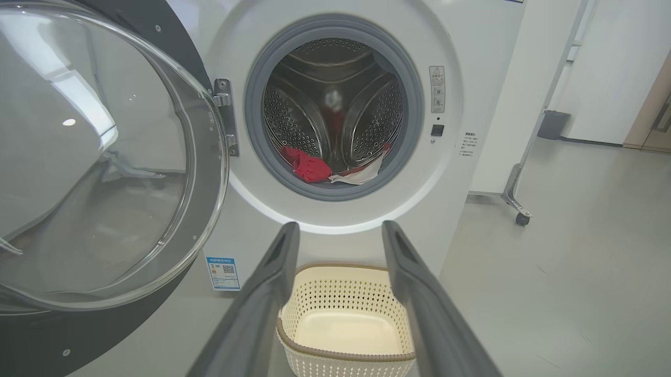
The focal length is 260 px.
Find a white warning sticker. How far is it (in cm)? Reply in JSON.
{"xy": [436, 71], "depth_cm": 42.7}
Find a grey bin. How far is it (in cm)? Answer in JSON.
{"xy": [555, 118], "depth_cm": 256.0}
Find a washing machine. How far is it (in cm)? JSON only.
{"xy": [301, 106], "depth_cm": 72.4}
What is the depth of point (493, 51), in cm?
39.8
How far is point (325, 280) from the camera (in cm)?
59.0
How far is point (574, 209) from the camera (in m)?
1.253
